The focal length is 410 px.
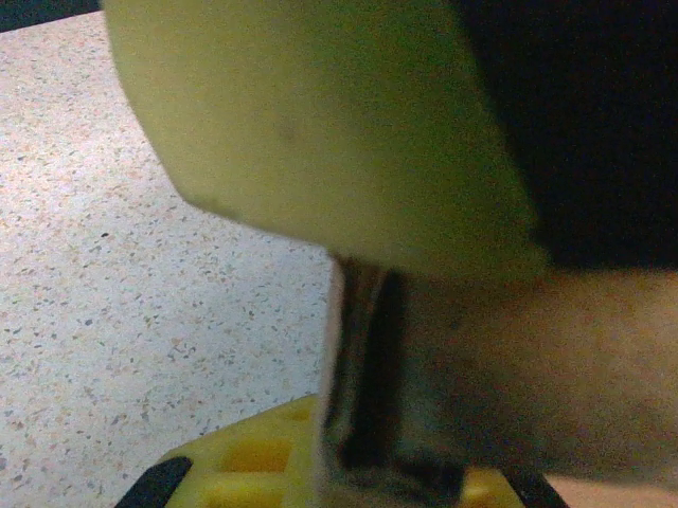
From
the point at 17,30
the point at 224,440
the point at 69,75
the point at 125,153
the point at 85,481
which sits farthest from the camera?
the point at 17,30

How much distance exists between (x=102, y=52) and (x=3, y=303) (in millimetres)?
223

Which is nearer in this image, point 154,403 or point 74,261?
point 154,403

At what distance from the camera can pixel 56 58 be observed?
12.49 inches

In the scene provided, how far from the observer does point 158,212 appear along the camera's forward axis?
0.772 ft

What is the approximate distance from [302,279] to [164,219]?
0.088 meters

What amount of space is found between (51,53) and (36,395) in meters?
0.278

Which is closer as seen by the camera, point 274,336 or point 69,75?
point 274,336

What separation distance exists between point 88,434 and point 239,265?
9.9 cm

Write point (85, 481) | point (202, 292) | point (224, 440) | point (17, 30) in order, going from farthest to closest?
1. point (17, 30)
2. point (202, 292)
3. point (85, 481)
4. point (224, 440)

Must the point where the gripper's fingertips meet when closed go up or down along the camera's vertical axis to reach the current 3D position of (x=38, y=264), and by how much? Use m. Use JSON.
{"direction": "up", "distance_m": 0.029}

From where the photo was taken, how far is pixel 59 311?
0.199 m

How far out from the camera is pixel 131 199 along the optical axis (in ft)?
0.788

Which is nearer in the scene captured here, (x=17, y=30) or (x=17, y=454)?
(x=17, y=454)

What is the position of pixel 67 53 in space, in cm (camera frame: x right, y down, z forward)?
(-21.4, -15.8, 32.1)

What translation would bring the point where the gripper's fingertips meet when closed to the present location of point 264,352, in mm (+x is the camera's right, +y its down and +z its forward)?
(-36, 12, 98)

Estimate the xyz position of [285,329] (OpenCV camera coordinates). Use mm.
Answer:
(-26, 37, 198)

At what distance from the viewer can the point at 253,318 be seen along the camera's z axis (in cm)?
20.1

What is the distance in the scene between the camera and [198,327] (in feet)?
0.647

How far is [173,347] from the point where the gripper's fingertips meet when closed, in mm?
126

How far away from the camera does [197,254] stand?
220 mm

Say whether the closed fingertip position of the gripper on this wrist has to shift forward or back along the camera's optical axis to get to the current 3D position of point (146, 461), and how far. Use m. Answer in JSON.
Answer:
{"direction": "forward", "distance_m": 0.071}

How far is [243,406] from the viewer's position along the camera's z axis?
0.581 feet

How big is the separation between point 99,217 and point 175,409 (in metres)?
0.123

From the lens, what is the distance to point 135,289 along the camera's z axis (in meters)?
0.207

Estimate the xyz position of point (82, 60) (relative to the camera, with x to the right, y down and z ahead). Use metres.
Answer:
(-0.199, -0.150, 0.316)
